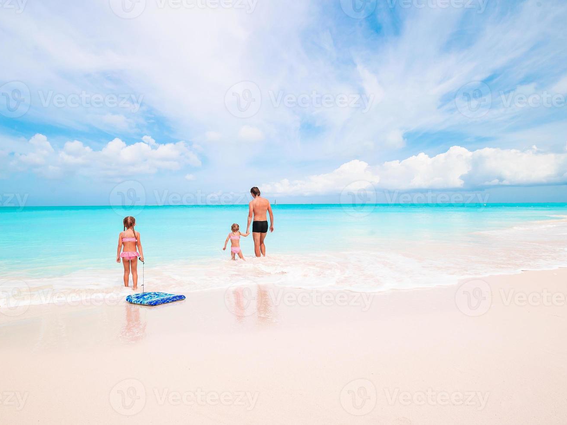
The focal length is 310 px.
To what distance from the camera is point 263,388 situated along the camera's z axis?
9.41ft

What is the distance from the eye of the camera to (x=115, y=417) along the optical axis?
2.52m

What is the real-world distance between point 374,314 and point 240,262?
5126 millimetres

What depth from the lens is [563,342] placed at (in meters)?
3.81

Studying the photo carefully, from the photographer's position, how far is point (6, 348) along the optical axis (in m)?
3.65

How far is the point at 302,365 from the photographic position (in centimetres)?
325

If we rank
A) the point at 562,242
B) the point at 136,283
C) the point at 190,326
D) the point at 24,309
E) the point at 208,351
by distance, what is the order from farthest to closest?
the point at 562,242
the point at 136,283
the point at 24,309
the point at 190,326
the point at 208,351

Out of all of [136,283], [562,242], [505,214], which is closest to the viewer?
[136,283]

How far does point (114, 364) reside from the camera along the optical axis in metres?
3.25

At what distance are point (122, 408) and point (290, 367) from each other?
5.11ft

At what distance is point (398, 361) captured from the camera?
334cm

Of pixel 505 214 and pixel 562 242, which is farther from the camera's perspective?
pixel 505 214

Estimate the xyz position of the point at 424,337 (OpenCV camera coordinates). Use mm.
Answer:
(1746, 1559, 3949)

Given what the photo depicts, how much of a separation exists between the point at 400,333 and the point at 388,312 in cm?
82

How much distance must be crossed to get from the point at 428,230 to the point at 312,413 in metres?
19.6

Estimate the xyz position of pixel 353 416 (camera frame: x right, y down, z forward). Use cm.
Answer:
(56, 165, 254)

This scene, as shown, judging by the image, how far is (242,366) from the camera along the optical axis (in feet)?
10.6

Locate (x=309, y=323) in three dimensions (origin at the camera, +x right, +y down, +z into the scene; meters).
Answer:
(0.36, 1.56, 4.37)

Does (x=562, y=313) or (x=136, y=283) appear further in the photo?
(x=136, y=283)

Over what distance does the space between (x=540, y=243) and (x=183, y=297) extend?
46.9ft

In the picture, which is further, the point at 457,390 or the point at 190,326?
the point at 190,326

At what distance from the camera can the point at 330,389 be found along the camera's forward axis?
285cm

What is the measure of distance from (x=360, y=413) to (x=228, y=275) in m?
5.43
